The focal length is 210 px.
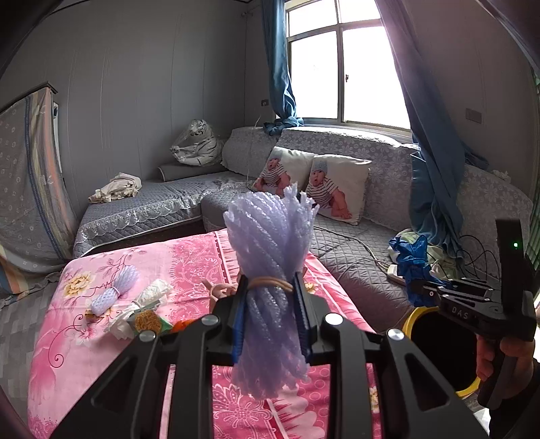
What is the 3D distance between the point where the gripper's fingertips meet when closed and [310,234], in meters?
0.041

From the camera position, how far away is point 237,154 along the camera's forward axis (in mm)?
2008

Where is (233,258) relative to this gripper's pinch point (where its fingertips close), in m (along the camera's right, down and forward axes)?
(-0.090, 0.036, 0.372)

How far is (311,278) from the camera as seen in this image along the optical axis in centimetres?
44.5

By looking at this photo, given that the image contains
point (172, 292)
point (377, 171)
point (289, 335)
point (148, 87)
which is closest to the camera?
point (289, 335)

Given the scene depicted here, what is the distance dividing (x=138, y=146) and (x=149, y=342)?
2.354 m

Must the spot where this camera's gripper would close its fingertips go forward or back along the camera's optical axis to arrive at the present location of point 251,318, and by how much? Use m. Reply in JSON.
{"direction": "back", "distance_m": 0.032}

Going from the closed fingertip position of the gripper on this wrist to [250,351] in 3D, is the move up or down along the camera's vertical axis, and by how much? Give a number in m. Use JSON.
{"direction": "down", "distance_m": 0.029}

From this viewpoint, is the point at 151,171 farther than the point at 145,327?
Yes

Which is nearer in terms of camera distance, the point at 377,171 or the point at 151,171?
the point at 377,171

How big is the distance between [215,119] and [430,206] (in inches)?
93.04

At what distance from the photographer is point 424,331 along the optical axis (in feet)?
1.216

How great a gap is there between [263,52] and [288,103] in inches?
37.96

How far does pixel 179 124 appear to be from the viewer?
1953 millimetres

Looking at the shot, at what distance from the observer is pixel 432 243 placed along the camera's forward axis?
0.667m

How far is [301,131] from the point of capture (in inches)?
59.34

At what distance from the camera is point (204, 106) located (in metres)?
2.040

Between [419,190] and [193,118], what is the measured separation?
229.3 cm

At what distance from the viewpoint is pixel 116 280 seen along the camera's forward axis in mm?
357

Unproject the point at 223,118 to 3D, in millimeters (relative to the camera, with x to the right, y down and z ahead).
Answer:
(-575, -1376, 2253)

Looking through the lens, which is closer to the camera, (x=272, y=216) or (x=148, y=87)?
(x=272, y=216)

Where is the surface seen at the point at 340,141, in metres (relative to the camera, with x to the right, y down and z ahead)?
(0.477, -0.593, 1.261)

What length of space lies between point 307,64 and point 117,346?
8.111 ft

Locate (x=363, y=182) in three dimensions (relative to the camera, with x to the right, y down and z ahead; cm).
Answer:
(51.5, -25.9, 104.9)

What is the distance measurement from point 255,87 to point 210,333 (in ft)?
8.936

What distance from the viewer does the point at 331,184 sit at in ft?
3.653

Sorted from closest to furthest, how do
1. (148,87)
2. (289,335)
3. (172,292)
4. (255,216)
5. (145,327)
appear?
(289,335) < (255,216) < (145,327) < (172,292) < (148,87)
